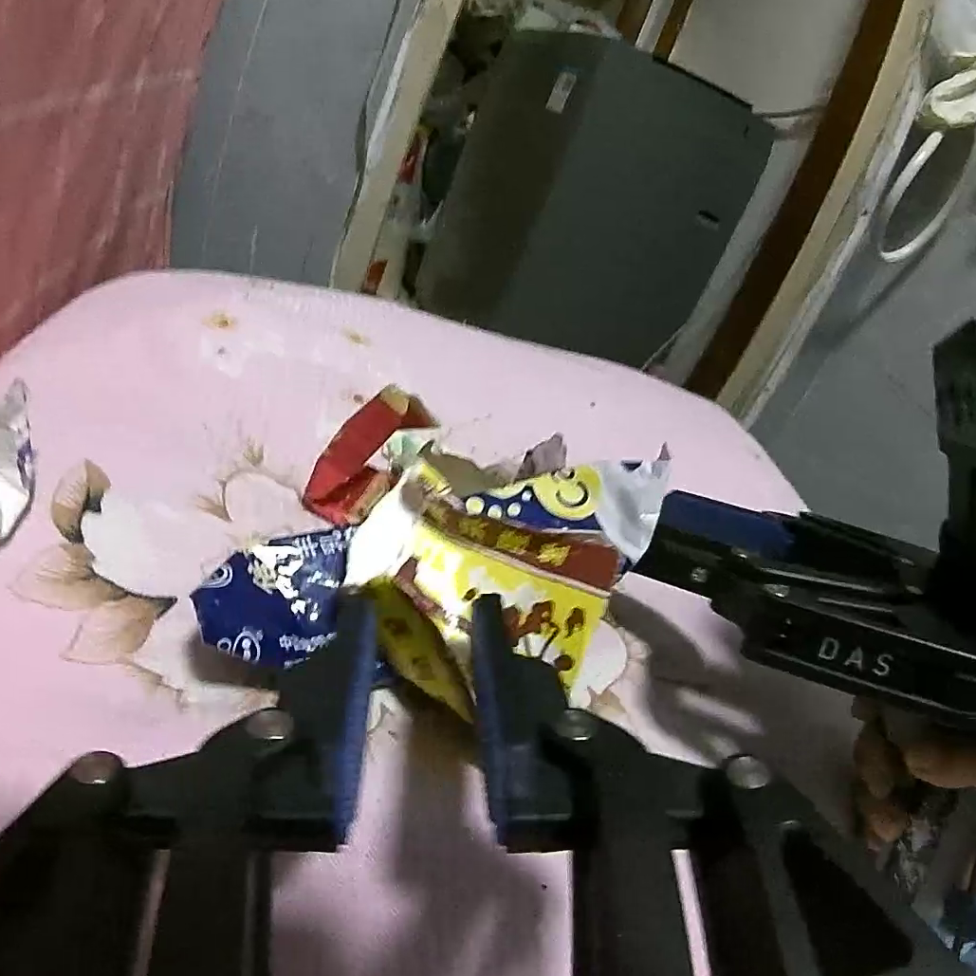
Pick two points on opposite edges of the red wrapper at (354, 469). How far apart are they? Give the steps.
Actual span ≈ 4.9 cm
Opposite edges: (320, 516), (411, 395)
Span in pixels = √((411 − 320)² + (516 − 395)²) = 151 px
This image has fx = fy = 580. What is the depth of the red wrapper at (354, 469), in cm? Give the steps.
Distance from the camera = focal length × actual span ÷ span in pixels = 580 × 4.9 ÷ 151 = 18.8 cm
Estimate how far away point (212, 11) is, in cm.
37.9
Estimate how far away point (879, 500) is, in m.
0.726
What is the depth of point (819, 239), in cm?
74.0
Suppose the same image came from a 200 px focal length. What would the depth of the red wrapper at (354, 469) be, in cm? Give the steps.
Distance from the camera = focal length × actual span ÷ span in pixels = 200 × 4.9 ÷ 151 = 6.5 cm
